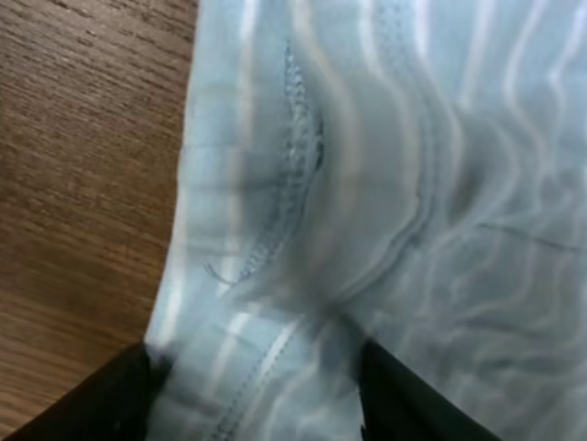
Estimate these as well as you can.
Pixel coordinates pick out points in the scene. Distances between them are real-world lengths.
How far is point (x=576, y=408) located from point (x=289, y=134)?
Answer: They're about 4 in apart.
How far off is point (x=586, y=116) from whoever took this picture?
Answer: Depth: 3 in.
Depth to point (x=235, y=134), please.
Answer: The depth is 3 in.
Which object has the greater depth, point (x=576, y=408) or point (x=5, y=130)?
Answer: Point (x=576, y=408) is further away.
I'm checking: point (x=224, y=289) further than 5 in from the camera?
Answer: no
